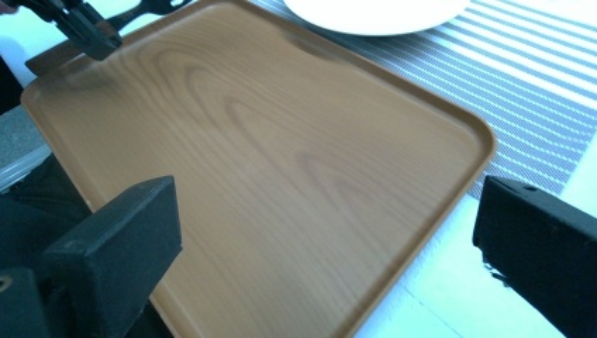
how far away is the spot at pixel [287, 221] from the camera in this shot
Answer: 0.216 m
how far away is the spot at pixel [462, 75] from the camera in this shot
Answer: 0.297 m
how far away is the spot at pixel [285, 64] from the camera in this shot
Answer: 0.318 m
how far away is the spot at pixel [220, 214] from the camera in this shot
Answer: 0.221 m
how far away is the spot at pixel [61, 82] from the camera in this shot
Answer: 0.320 m
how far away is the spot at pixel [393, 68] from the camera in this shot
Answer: 0.308 m
